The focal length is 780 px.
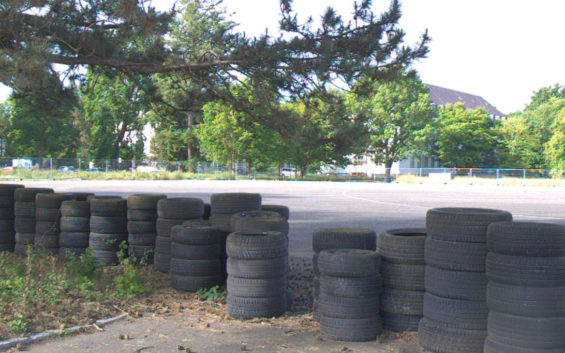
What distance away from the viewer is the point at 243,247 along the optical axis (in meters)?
7.89

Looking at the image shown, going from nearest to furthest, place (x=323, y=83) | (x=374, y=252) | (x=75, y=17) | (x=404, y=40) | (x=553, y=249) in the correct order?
(x=553, y=249), (x=374, y=252), (x=323, y=83), (x=404, y=40), (x=75, y=17)

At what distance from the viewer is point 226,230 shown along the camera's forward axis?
32.1 feet

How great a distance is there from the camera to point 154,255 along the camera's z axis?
1127 centimetres

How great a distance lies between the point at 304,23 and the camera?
1097 centimetres

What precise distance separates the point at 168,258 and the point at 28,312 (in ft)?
12.0

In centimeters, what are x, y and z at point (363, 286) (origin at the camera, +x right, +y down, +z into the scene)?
(71, 93, 690)

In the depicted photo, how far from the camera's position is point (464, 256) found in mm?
6455

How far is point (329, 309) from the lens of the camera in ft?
23.0

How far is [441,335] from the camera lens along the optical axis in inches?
256

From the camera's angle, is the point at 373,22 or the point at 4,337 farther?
the point at 373,22

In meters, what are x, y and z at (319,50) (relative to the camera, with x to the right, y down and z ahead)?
(0.50, -1.61, 10.41)

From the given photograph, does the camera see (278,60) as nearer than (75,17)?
Yes

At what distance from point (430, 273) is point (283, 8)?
194 inches

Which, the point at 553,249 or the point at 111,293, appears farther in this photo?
the point at 111,293

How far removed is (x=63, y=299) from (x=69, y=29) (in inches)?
186

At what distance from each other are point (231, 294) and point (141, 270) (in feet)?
11.2

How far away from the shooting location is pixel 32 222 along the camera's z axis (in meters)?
12.8

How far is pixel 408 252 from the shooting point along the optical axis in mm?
7080

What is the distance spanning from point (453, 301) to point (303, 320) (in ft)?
6.03

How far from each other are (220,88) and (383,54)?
7.99 ft

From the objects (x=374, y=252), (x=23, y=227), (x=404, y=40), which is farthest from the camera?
(x=23, y=227)

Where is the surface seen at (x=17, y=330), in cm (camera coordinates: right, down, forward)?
(-227, 126, 683)
